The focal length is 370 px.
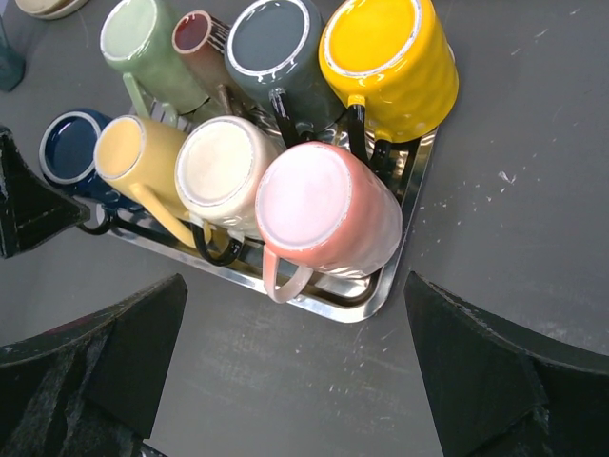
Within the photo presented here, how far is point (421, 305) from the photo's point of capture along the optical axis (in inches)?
5.17

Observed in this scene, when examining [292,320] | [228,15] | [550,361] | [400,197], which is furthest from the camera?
[228,15]

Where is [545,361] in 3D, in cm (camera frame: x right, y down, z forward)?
(4.5, 2.4, 6.8)

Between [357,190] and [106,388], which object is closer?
[106,388]

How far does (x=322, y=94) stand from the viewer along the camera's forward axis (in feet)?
1.001

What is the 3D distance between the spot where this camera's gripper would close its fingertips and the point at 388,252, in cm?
15.6

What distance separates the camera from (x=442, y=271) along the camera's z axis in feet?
0.960

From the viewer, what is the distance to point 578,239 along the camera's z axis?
26.3 cm

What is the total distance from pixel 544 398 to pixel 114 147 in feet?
1.068

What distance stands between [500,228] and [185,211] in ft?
0.874

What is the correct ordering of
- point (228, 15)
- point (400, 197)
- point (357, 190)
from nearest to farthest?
point (357, 190)
point (400, 197)
point (228, 15)

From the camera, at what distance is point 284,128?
296 millimetres

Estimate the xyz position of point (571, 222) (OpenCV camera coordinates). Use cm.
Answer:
(19.3, -0.7, 26.6)

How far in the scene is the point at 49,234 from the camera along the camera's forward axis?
0.317 meters

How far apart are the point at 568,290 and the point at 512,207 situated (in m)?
0.070

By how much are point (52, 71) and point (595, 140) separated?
65.4 centimetres

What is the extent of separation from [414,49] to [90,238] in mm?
404

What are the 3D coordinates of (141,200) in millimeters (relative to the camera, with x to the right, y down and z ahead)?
(-136, -26, 308)

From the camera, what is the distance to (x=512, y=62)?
0.988 ft

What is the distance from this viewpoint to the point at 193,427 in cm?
34.7

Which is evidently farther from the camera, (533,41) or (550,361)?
(533,41)

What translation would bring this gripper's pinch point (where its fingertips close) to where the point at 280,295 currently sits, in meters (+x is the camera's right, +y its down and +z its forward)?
(-0.016, 0.032, 0.156)

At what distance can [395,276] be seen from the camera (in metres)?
0.305

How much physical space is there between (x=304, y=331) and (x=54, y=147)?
0.292 meters

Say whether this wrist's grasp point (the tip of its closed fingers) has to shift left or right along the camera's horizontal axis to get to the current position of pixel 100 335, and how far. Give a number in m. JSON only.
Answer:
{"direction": "left", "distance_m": 0.044}

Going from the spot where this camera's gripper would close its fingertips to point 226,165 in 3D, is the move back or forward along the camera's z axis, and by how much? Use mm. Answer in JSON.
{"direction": "forward", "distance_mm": 131}

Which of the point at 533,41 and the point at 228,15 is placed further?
the point at 228,15
